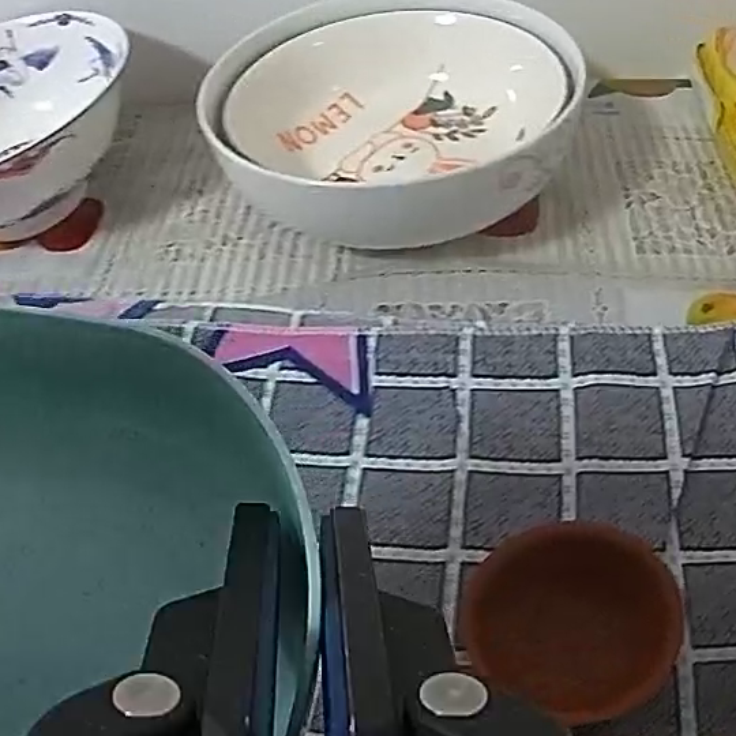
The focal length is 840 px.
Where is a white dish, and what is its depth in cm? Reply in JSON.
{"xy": [390, 93], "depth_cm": 48.4}
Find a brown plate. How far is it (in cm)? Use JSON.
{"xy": [571, 611], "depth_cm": 25.6}
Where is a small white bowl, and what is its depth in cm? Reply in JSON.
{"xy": [443, 205], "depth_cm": 35.7}
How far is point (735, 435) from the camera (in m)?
0.30
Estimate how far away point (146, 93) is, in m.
0.56
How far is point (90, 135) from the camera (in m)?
0.43
